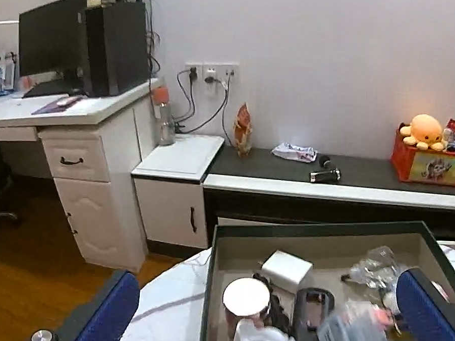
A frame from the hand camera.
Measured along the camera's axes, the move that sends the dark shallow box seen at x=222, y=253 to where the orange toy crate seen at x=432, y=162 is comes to 0.755 m right, 0.168 m up and 0.798 m forward.
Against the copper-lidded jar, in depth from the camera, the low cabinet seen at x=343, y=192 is farther.
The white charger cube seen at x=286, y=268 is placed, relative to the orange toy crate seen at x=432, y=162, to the left in this shot.
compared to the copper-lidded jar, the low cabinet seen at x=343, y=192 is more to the right in this shot.
